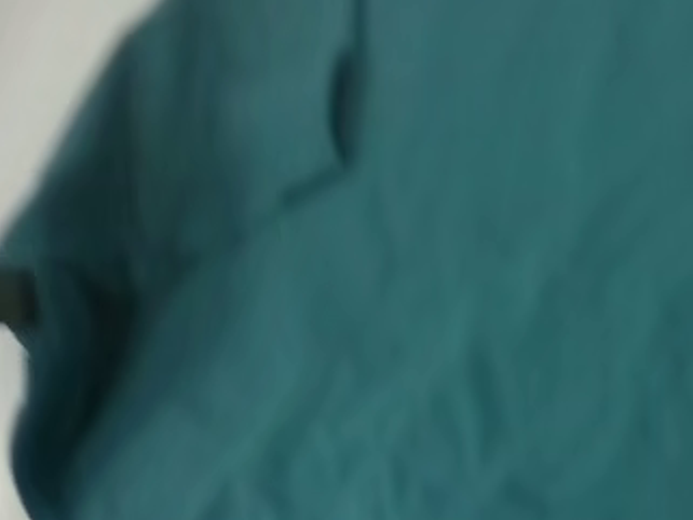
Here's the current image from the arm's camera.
From where the picture was taken, the blue shirt @ (x=612, y=365) is about 12.0 in away.
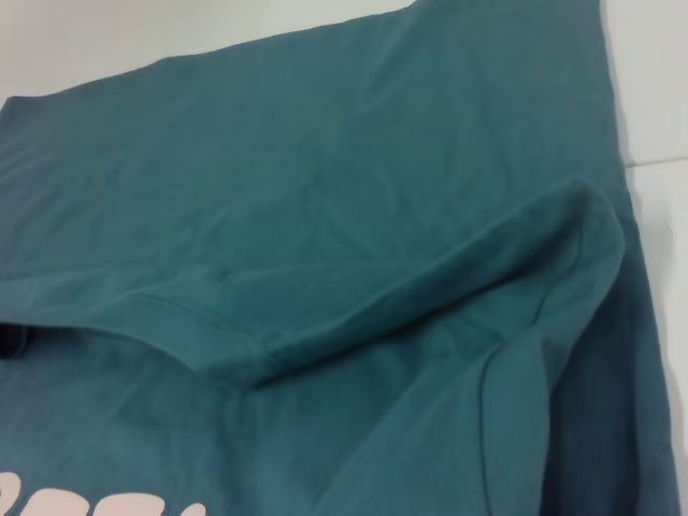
From where the picture was taken, pixel (x=509, y=410) is about 9.6 in away.
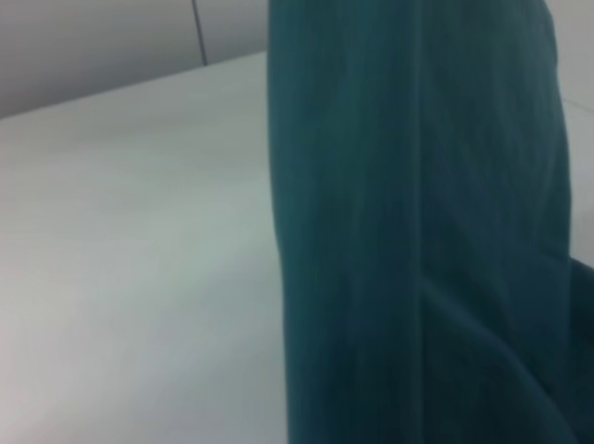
From where the picture was taken, the white table @ (x=100, y=282) is about 15.1 in away.
